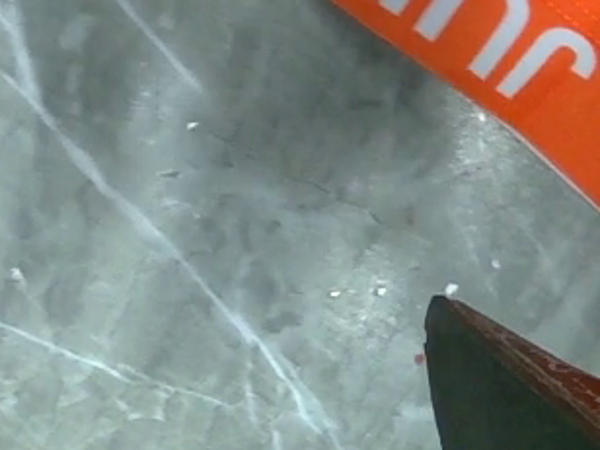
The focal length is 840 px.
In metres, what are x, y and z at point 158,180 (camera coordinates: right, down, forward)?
(-0.031, -0.010, 0.182)

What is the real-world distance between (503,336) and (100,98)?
97 millimetres

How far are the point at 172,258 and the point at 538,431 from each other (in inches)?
4.19

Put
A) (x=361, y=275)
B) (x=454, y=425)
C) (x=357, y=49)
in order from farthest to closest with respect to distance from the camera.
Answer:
(x=361, y=275) > (x=357, y=49) > (x=454, y=425)

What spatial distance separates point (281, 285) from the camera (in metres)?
0.192

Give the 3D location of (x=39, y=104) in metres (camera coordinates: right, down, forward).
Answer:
(-0.055, -0.026, 0.174)

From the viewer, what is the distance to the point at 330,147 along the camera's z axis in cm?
17.9

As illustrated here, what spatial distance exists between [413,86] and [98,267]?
0.081 meters

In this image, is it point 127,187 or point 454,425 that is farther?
point 127,187

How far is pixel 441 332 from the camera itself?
0.143 meters

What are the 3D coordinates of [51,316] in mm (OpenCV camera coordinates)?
(-59, 22, 195)

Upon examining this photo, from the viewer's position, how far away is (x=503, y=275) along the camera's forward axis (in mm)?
192

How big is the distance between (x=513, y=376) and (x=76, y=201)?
109 millimetres

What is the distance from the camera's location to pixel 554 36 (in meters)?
0.162

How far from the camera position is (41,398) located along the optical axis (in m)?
0.205

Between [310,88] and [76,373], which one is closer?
[310,88]

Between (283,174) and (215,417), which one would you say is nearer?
(283,174)

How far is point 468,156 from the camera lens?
18.0 centimetres

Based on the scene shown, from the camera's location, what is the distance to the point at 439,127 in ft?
0.583

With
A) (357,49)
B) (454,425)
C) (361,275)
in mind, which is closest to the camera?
(454,425)

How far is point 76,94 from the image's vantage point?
0.174 m

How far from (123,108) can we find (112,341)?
0.058m

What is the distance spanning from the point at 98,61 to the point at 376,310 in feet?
0.273
